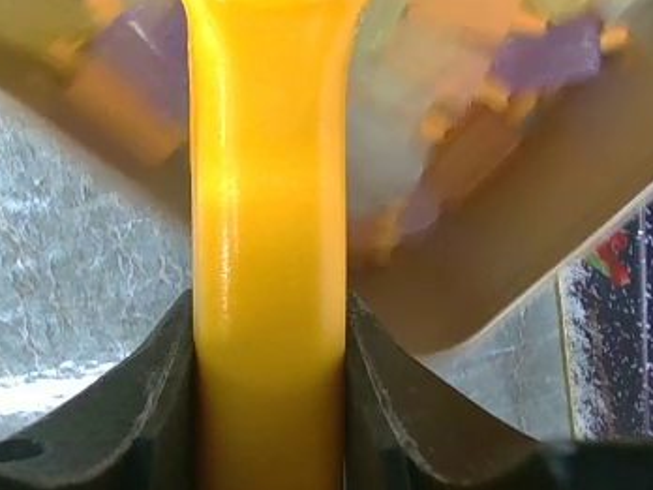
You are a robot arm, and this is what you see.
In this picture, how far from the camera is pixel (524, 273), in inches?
Roughly 6.6 inches
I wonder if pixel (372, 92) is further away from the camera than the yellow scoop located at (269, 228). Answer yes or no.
Yes
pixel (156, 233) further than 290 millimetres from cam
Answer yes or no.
No
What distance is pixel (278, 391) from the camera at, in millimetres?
Roughly 105 millimetres
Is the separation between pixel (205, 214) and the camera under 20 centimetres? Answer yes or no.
Yes
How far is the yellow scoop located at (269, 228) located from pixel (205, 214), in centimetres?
Roughly 0.9 centimetres
